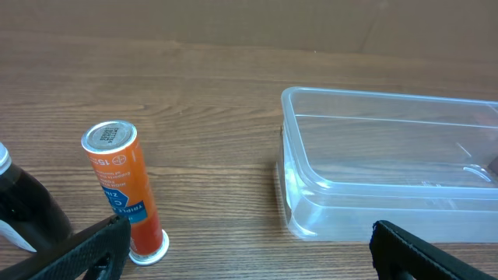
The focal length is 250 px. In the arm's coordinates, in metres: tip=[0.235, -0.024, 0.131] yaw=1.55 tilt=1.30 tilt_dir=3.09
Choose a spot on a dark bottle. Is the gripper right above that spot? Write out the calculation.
Dark bottle: at (35, 225)
Where the gripper would land: below the picture
Error right in the picture ≈ -0.141 m
Error up in the picture ≈ 0.043 m
Picture right, in the arm's axes = (cos(yaw), sin(yaw)) = (cos(1.55), sin(1.55)) = (0.021, 1.000)
Picture up, in the arm's axes = (-sin(yaw), cos(yaw)) = (-1.000, 0.021)
Move = error right * picture right + error up * picture up = -0.141 * (0.021, 1.000) + 0.043 * (-1.000, 0.021) = (-0.046, -0.140) m
New position = tip + move = (0.235, -0.024) + (-0.046, -0.140) = (0.189, -0.164) m
Distance to move = sqrt((-0.046)^2 + (-0.140)^2) = 0.147 m
Lined up (within 0.02 m)? 0.147 >= 0.02, so no
